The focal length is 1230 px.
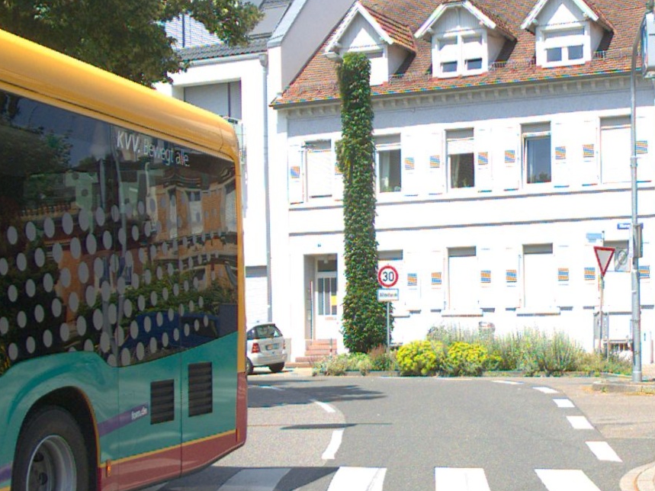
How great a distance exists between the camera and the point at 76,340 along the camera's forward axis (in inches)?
318

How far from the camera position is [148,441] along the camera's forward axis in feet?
29.6

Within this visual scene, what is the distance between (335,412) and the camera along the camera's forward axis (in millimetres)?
18492

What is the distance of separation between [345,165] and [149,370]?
86.9 ft

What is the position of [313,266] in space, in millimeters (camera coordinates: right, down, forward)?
(-467, 688, 42130)

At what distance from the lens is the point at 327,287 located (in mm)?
42134

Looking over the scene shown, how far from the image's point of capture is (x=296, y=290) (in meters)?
41.9

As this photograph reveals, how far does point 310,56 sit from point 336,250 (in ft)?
23.3

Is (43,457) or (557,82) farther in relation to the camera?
(557,82)

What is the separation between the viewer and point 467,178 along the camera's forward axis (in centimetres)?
4493

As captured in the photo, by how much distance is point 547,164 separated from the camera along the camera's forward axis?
40325 mm

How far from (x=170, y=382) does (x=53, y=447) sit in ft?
4.79

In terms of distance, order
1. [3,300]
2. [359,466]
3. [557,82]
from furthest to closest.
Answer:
[557,82] → [359,466] → [3,300]

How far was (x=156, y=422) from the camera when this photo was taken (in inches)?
362

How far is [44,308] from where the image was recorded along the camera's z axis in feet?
25.5

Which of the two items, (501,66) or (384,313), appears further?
(501,66)

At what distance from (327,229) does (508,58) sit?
8.03 meters

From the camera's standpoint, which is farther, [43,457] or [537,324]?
[537,324]

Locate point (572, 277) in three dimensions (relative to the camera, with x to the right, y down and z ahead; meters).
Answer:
(7.45, 0.92, 37.10)

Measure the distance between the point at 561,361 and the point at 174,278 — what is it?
68.4 feet

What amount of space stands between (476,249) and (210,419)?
96.5 ft

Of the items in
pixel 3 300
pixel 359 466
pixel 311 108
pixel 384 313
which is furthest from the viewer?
pixel 311 108

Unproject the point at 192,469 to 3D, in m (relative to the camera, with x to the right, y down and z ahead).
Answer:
(-1.04, 1.65, 9.70)
